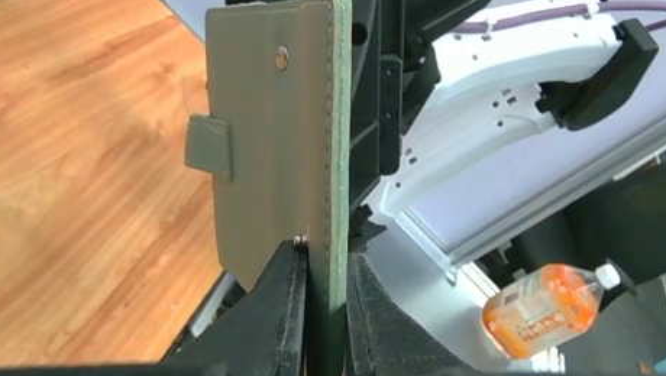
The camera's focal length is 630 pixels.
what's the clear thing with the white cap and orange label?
it's a plastic drink bottle.
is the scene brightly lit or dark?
it's brightly lit, especially over the wooden surface and the white parts.
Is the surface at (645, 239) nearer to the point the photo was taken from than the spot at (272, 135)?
nope
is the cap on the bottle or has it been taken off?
the cap is on the bottle.
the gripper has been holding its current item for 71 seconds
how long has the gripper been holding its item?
71 seconds
